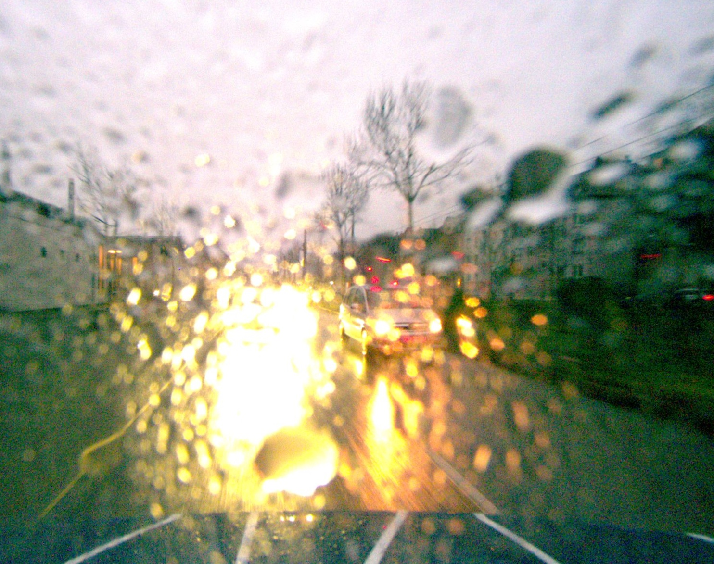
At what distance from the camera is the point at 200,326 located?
1773 cm

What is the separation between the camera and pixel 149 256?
3826cm

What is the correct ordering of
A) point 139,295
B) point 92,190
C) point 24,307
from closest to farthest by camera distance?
1. point 92,190
2. point 24,307
3. point 139,295

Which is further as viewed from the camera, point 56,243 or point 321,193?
point 321,193

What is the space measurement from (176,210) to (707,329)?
25.8 m

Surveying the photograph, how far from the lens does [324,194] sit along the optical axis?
27.3 metres

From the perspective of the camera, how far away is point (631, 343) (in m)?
13.0

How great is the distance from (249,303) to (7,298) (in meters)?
13.8

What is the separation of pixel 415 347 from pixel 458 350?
115cm

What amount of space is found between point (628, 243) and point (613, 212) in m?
3.82

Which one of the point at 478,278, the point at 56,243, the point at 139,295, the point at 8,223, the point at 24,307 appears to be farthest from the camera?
the point at 478,278

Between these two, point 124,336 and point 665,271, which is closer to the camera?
point 124,336

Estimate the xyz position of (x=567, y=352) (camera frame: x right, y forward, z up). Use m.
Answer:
(4.30, 10.65, -1.52)

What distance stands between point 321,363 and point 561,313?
20002 millimetres

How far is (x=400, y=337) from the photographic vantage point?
1025 centimetres

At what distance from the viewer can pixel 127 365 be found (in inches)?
334

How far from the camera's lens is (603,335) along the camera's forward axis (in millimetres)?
14785

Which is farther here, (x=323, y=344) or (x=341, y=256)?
(x=341, y=256)

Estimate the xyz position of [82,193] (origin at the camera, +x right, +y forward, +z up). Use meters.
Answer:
(-10.14, 14.50, 3.35)

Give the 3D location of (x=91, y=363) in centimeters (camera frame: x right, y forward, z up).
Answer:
(-563, 829, -174)

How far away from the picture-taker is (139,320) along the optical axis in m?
19.0

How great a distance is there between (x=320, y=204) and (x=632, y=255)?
45.0m

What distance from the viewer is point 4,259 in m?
17.7
